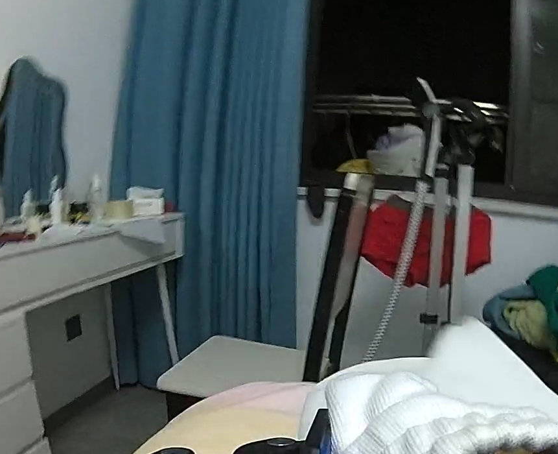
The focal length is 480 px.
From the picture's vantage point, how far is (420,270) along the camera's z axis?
54.95 inches

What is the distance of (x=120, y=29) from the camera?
200.2 centimetres

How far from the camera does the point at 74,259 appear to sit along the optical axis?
134.5 cm

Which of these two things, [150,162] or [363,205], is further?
[150,162]

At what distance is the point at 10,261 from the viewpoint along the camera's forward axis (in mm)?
1101

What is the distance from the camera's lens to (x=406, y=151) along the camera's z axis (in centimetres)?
224.8

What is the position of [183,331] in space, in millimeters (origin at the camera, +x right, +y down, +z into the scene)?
(-418, 432, 2032)

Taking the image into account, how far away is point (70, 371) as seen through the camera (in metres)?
1.844

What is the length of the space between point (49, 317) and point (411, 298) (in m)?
1.397

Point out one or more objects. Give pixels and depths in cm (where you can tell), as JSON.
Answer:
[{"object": "white counter", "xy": [22, 268], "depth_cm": 114.8}, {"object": "dark window", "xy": [417, 34]}, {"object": "wavy-edged mirror", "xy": [25, 138]}]

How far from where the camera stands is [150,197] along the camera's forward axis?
1.911m

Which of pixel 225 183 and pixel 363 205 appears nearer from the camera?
pixel 363 205

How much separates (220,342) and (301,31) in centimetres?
121.2

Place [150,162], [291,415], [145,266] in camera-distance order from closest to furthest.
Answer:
[291,415] → [145,266] → [150,162]

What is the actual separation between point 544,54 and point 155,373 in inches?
84.68

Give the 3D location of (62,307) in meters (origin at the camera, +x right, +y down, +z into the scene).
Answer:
(-0.888, 0.291, 1.823)

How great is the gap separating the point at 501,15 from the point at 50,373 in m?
2.329

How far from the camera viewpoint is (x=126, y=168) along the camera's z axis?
2073mm
